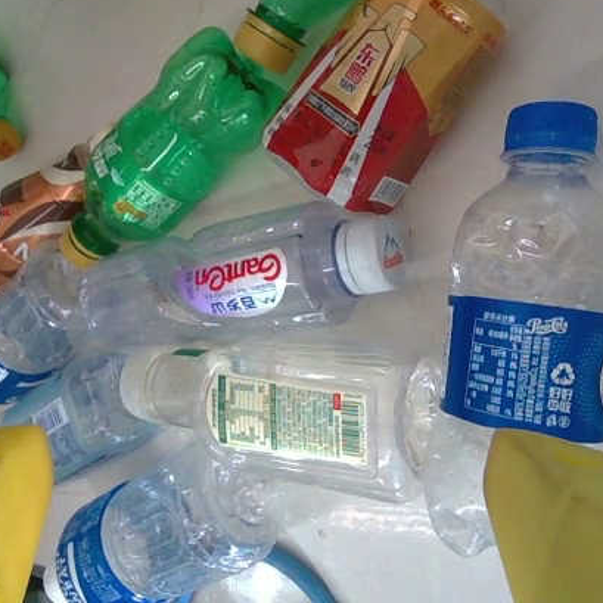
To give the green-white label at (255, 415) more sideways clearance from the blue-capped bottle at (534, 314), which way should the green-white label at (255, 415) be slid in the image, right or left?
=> left
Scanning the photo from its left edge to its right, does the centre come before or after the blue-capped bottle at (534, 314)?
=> before
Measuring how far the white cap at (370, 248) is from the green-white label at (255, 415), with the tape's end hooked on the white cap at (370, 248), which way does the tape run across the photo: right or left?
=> left
